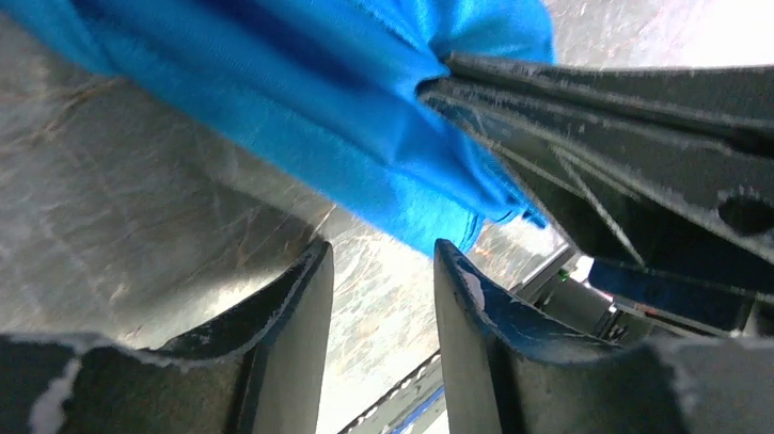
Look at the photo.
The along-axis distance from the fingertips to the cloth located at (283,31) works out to 0.5 centimeters.
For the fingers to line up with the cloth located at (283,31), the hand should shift 1.9 centimeters to the left.
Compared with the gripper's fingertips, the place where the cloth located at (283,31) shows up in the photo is higher.
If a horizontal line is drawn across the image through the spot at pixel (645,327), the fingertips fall above it.
